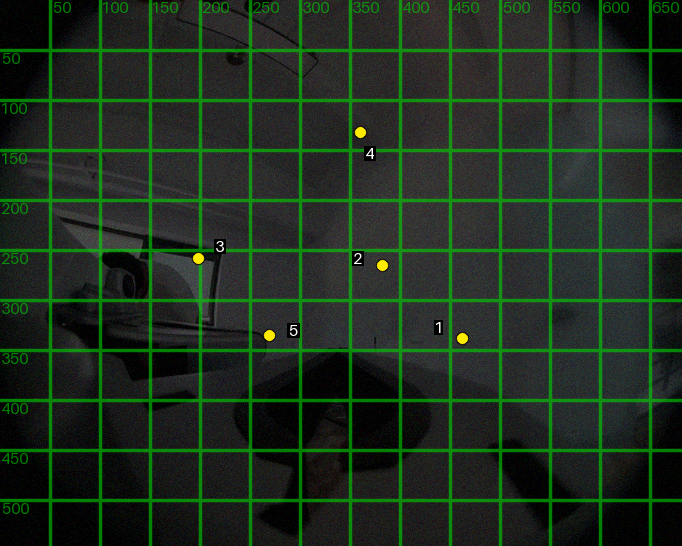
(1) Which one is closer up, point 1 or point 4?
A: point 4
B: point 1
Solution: B: point 1
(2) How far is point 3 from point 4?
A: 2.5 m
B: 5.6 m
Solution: A: 2.5 m
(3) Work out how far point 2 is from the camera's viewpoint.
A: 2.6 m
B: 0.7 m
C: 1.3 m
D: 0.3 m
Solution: C: 1.3 m
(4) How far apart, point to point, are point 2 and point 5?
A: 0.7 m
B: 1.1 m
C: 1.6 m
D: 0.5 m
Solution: C: 1.6 m
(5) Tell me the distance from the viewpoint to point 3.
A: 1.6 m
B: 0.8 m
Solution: A: 1.6 m
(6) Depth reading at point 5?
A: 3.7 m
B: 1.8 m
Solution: B: 1.8 m
